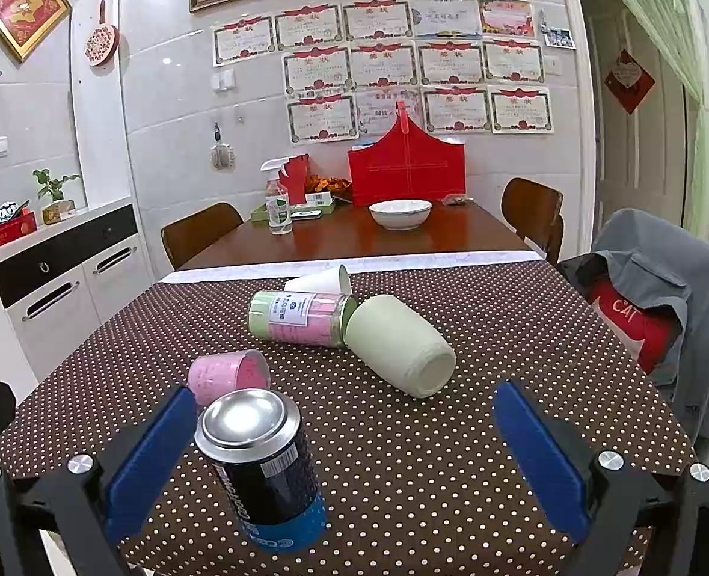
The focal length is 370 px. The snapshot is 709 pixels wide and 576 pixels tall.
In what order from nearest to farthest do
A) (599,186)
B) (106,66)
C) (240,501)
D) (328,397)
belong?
(240,501) < (328,397) < (106,66) < (599,186)

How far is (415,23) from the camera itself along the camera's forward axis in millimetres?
1194

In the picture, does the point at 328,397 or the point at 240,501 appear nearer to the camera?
the point at 240,501

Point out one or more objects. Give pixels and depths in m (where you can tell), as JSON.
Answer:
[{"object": "dark drink can", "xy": [263, 472], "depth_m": 0.179}, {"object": "small pink cup", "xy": [228, 377], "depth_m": 0.334}, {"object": "grey jacket", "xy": [669, 294]}, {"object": "pale green cup", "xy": [401, 352], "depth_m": 0.341}, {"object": "white paper cup", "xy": [320, 282], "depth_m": 0.521}]

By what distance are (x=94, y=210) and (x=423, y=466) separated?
1.625 metres

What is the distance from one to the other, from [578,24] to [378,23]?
901 mm

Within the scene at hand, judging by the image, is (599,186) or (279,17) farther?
(599,186)

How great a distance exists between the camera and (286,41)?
1.264m

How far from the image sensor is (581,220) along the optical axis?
1.446 meters

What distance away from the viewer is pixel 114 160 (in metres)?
1.492

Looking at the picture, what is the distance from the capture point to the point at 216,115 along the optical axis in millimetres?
1408

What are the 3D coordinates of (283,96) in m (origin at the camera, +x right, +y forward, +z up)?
(-0.288, 1.362, 0.786)

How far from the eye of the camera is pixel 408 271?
0.684m

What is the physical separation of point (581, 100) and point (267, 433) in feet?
5.618

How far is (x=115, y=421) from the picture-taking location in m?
0.345

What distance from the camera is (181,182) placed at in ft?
5.048

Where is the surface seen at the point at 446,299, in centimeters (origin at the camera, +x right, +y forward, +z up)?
(14.3, 56.6, -1.7)

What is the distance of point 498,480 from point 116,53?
207.7 cm
